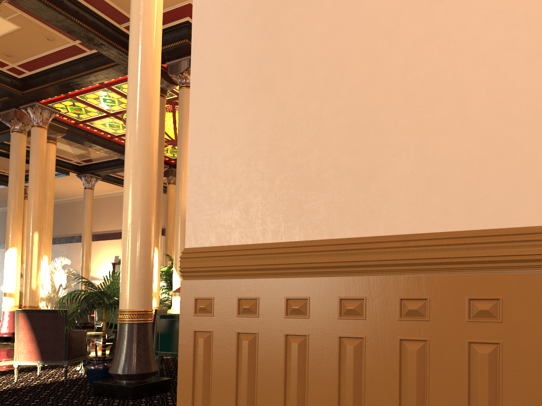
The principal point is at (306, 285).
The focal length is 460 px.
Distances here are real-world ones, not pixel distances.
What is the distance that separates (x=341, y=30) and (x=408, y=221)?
3.69ft

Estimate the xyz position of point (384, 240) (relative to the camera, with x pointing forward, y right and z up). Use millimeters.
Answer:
(2296, 380, 223)

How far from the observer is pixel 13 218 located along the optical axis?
11.7 meters

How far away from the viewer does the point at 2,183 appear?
19.3m

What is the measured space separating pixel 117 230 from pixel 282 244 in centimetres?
2134

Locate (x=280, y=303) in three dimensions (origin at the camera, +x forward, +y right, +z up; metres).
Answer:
(2.54, -0.15, -0.10)

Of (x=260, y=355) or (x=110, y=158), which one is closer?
(x=260, y=355)

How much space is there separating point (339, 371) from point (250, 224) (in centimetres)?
99

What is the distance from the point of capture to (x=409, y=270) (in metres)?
2.23

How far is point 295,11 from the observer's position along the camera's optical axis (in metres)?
2.61

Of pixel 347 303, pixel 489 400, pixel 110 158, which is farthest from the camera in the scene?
pixel 110 158

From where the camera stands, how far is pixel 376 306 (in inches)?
90.4

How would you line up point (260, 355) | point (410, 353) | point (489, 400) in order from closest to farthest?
point (489, 400) → point (410, 353) → point (260, 355)

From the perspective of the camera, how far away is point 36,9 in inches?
303

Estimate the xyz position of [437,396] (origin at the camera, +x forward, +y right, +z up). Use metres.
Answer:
(2.15, 0.61, -0.52)

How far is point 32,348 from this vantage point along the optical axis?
567 cm

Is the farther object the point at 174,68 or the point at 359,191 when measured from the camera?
the point at 174,68

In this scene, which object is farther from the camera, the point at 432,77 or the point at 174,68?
the point at 174,68

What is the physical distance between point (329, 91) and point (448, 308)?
1332mm

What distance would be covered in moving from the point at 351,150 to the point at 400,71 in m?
0.45

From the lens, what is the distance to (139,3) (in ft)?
16.7

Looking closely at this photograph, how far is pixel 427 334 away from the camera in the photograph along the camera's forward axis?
2.18 metres

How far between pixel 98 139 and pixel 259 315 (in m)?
14.1
